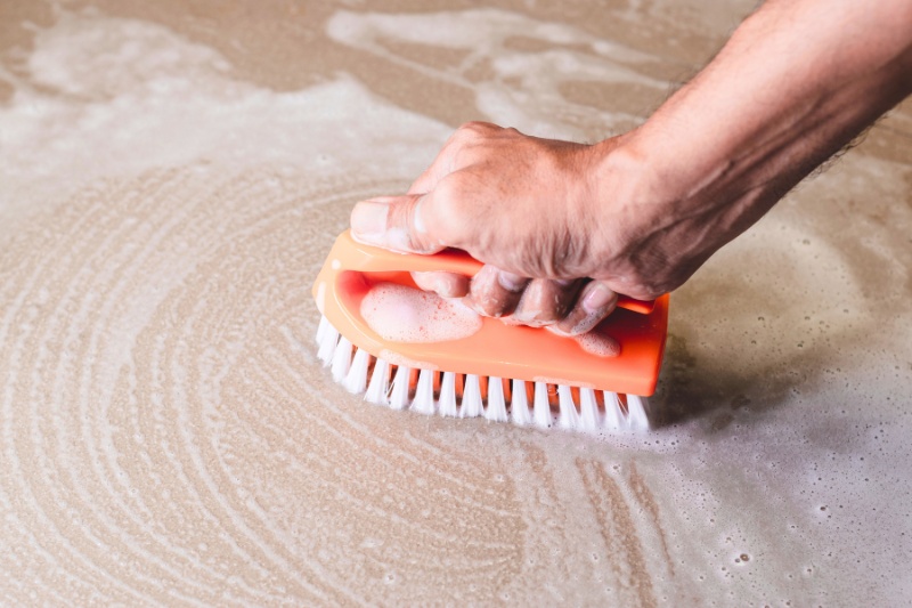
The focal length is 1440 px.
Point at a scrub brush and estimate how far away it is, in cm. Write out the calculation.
Pixel: (481, 351)
Opposite edges: (317, 307), (652, 389)
Size in pixels = √((652 - 317)² + (389 - 307)²) = 345 px
Physical size ≈ 14.8 cm
Distance = focal length × physical size / size in pixels = 1440 × 14.8 / 345 = 61.8 cm
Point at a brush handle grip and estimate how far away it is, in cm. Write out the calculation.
Pixel: (431, 265)
Opposite edges: (333, 249), (654, 304)
Size in pixels = √((654 - 333)² + (304 - 249)²) = 326 px
Physical size ≈ 13.2 cm
Distance = focal length × physical size / size in pixels = 1440 × 13.2 / 326 = 58.3 cm
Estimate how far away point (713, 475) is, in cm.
61.4
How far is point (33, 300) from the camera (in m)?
0.66
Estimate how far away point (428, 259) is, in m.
0.58
